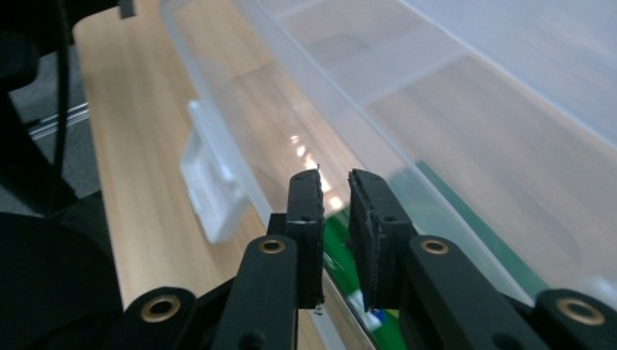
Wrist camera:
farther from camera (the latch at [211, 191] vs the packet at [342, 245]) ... The latch
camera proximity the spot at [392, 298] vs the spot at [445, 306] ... The spot at [445, 306]
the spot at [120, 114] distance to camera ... 12.8 in
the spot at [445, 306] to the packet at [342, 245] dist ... 3.9 in
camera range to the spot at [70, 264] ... 10.7 in
